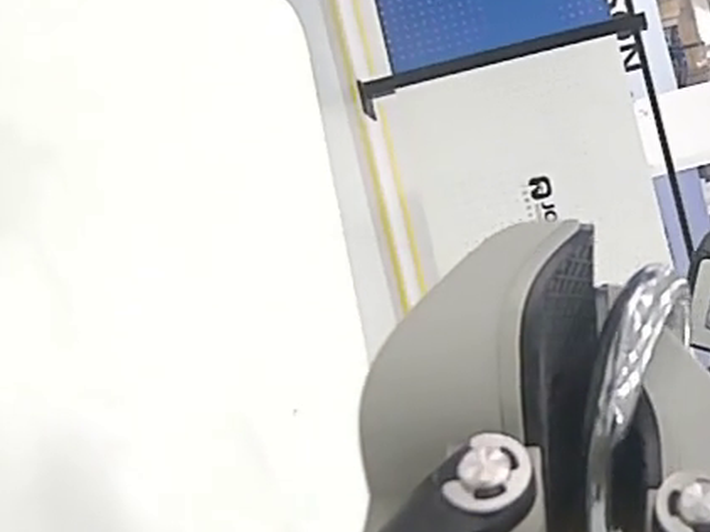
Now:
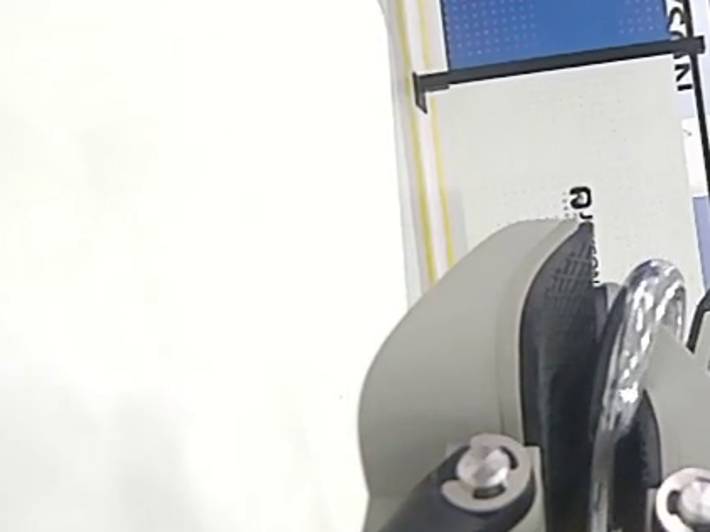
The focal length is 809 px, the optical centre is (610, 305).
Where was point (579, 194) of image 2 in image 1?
[538, 184]
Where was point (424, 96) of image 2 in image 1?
[371, 103]
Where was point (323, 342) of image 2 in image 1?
[269, 358]
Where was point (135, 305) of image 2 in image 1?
[53, 340]
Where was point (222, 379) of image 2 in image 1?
[159, 406]
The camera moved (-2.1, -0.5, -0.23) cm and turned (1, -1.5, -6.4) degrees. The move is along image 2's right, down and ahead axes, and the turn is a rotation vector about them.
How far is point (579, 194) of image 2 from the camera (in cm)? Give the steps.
In image 1: (538, 184)
Lens distortion: small
With the camera's turn undone = (538, 184) rotated by (-1, 1.5, 6.4) degrees = (572, 193)
Parallax in x = 572 - 579 = -7 px, too small to triangulate
Depth by eye ≈ 307.4 cm
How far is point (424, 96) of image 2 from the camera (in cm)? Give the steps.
In image 1: (371, 103)
Lens distortion: small
With the camera's turn undone = (371, 103) rotated by (-1, 1.5, 6.4) degrees = (418, 95)
Parallax in x = 418 - 424 = -6 px, too small to triangulate
Depth by eye ≈ 307.2 cm
